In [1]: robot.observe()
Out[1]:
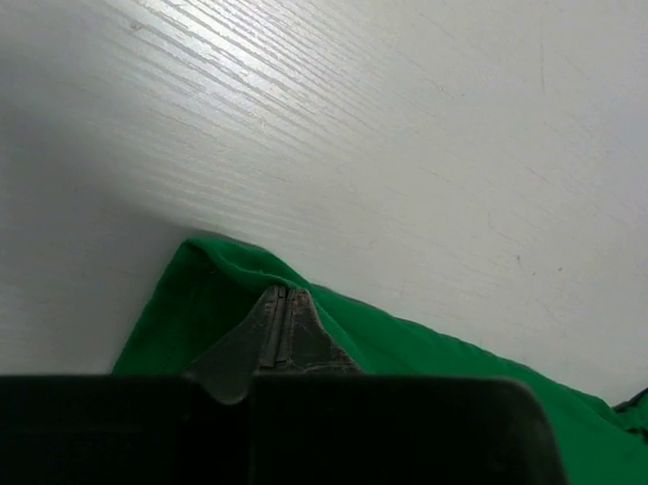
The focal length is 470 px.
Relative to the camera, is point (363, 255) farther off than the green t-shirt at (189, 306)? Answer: yes
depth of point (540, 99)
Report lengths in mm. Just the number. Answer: 212
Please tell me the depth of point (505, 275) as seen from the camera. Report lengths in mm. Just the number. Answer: 248
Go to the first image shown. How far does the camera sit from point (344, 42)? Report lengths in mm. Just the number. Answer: 164
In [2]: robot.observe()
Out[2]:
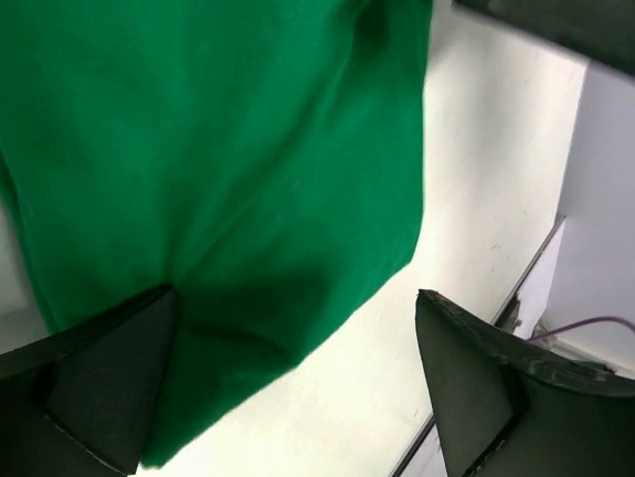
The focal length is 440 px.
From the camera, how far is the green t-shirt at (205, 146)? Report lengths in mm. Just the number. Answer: 131
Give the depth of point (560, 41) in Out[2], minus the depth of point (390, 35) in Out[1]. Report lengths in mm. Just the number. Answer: -49
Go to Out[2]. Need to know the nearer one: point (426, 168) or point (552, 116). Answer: point (426, 168)
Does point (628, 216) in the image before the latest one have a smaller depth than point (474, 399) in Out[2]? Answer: no
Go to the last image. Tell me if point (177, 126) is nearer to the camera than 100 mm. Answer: no
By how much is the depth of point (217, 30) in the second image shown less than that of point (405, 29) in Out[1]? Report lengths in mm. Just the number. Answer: 50
